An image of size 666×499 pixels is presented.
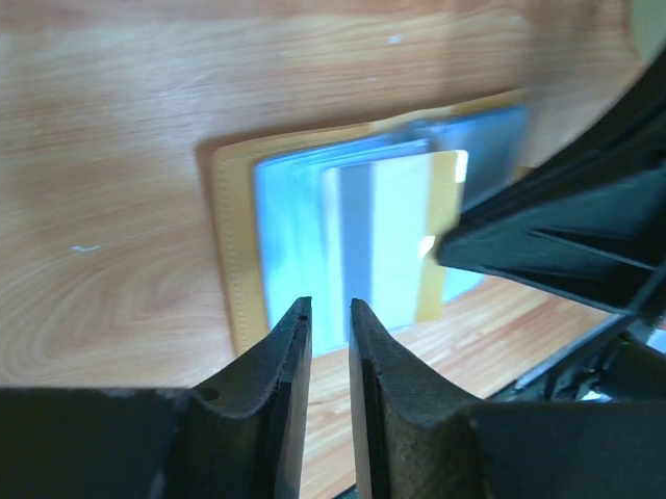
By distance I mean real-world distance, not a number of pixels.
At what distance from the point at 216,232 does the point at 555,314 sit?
0.973ft

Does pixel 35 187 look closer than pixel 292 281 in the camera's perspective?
Yes

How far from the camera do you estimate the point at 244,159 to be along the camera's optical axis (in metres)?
0.149

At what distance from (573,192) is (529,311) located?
0.181 metres

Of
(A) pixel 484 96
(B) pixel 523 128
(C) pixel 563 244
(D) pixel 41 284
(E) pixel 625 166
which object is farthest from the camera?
(B) pixel 523 128

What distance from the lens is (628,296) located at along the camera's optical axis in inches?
6.95

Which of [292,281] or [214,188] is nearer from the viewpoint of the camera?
[214,188]

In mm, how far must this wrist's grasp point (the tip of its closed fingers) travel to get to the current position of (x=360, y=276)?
40

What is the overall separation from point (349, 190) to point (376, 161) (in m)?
0.014

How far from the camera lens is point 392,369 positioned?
8.7 cm

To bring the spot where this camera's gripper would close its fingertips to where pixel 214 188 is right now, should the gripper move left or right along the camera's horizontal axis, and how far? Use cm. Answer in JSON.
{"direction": "left", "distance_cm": 3.7}

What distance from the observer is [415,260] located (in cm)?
19.1

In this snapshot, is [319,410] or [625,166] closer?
[625,166]

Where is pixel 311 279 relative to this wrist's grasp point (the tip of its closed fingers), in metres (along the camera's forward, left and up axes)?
(0.030, 0.007, 0.007)

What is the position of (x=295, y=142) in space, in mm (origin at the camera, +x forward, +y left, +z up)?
(157, 13, 37)

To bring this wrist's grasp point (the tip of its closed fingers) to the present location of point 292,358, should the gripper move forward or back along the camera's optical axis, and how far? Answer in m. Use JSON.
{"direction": "back", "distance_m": 0.056}

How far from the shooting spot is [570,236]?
17.2 cm

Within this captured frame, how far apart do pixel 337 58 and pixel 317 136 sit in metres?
0.027

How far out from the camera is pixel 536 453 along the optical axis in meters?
0.030

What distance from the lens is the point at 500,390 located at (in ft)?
1.143

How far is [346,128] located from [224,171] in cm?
4.8

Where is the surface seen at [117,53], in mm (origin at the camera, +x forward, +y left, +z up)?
(117, 56, 51)

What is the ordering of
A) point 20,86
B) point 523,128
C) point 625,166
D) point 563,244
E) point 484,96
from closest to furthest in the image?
point 20,86, point 625,166, point 563,244, point 484,96, point 523,128

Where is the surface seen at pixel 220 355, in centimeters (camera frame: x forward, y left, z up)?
(17.6, 4.4, -4.1)

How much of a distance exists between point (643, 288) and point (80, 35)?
20.4 cm

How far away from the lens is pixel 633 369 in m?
0.408

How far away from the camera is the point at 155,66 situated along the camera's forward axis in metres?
0.123
